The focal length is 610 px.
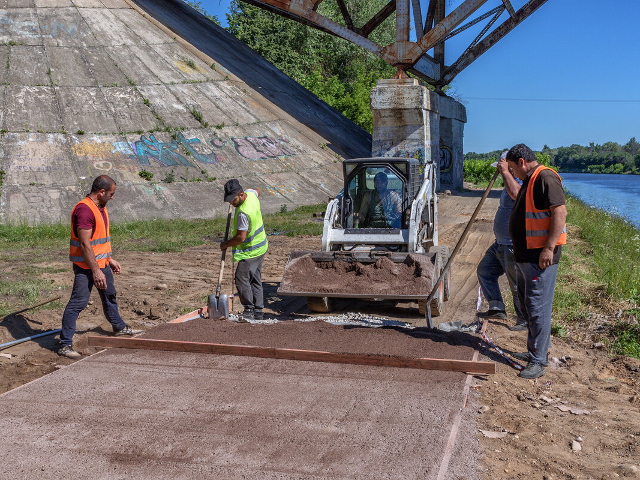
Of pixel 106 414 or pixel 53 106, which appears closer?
pixel 106 414

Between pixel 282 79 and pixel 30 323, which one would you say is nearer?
pixel 30 323

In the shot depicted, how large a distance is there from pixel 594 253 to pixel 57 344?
12.3m

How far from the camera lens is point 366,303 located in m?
10.1

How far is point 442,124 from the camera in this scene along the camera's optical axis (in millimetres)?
30966

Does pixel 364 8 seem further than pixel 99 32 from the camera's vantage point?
Yes

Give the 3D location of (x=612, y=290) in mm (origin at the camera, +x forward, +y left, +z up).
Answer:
(10087, -4854, -840)

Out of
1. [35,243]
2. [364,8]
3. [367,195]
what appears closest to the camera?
[367,195]

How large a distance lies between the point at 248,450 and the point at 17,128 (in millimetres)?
19542

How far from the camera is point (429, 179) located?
10.5 meters

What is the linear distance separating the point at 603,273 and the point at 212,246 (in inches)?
350

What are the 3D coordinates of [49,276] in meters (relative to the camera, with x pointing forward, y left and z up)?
(11.17, 4.89, -0.66)

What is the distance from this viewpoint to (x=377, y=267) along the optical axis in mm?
8995

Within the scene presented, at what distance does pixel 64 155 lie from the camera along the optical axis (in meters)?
20.2

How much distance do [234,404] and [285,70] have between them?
38756mm

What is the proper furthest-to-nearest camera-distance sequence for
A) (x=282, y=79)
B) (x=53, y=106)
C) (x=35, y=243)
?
(x=282, y=79) → (x=53, y=106) → (x=35, y=243)

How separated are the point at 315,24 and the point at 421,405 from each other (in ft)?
76.9

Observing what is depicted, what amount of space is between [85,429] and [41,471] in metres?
0.67

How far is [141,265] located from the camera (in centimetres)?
1258

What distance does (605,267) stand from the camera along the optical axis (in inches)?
492

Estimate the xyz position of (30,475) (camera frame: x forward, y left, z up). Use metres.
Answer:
(4.16, 1.95, -1.58)

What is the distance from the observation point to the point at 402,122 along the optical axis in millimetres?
24465

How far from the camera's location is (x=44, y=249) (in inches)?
560
